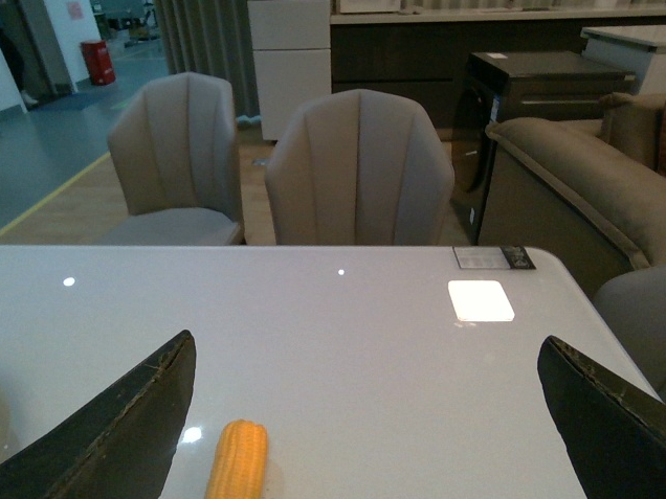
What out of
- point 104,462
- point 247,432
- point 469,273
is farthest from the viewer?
point 469,273

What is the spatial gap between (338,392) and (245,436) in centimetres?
15.0

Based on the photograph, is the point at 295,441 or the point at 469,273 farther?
the point at 469,273

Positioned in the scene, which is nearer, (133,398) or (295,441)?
(133,398)

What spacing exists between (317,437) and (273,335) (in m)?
0.191

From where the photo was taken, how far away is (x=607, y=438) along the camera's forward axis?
0.077 m

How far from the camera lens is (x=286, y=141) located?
98.5 cm

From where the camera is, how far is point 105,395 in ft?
0.247

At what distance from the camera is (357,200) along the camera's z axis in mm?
1049

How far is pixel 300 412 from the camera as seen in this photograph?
0.491m

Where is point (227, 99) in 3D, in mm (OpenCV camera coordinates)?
(-304, -433, 1205)

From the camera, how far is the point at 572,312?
0.661 meters

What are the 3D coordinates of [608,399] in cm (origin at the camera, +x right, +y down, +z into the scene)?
(5.1, 2.8, 7.7)

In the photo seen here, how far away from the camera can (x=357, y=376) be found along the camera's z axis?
548mm

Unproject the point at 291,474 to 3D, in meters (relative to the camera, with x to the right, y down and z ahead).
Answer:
(-0.042, 0.229, 0.419)

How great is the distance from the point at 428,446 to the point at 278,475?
168 mm

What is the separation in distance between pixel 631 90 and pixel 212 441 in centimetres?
193.4

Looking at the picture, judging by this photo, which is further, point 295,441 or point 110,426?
point 295,441

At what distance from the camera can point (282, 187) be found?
977 millimetres

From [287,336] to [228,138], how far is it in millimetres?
809

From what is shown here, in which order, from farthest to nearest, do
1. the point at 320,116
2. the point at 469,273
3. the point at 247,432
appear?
the point at 320,116 → the point at 469,273 → the point at 247,432

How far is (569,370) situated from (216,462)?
0.376 m

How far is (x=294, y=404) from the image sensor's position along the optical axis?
1.648 ft
